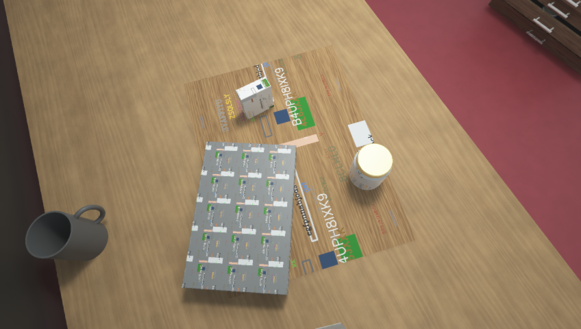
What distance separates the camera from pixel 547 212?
1440 millimetres

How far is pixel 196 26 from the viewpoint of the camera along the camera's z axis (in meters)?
0.857

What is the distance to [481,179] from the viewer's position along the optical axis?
0.678 metres

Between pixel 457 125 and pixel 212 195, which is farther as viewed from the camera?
pixel 457 125

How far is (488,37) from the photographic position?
1.800 meters

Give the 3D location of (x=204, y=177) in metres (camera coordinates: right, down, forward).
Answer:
(-0.181, 0.028, 0.641)

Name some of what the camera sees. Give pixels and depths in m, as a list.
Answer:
- mug (58, 232): 0.627 m
- jar (371, 166): 0.596 m
- box (255, 97): 0.685 m

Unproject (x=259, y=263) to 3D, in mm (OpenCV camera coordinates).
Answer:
(-59, 188, 578)

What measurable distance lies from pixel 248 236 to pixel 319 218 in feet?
0.527

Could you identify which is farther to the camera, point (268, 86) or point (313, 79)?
point (313, 79)

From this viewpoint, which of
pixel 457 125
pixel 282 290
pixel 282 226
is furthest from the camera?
pixel 457 125

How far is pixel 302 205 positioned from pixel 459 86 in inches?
57.86

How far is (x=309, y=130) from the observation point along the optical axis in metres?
0.732

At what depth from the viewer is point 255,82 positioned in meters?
0.679

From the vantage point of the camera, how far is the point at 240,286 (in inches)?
22.25

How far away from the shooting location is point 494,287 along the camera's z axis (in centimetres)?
60.3

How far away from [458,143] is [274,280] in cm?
51.8

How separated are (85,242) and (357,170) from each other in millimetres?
552
